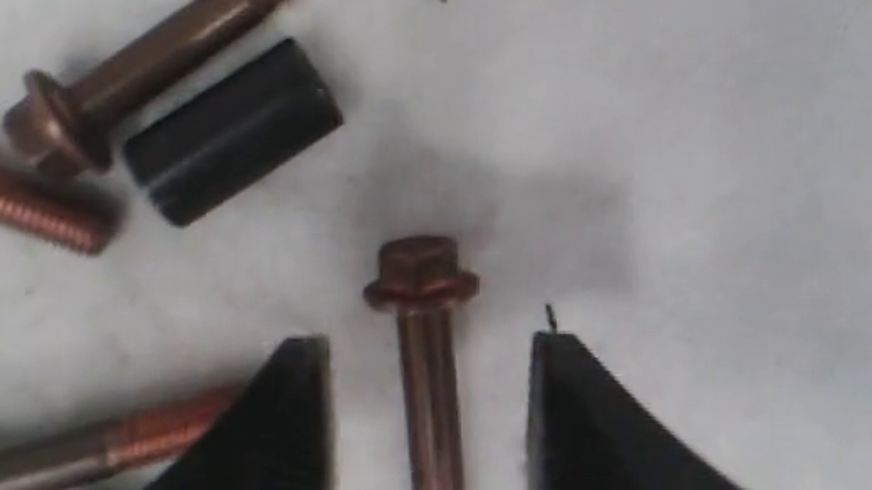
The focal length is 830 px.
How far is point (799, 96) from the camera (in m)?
0.158
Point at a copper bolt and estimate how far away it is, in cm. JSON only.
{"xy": [430, 413], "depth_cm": 14.4}
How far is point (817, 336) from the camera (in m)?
0.160
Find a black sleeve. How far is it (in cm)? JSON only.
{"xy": [232, 131], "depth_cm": 13.3}
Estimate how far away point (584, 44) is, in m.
0.154
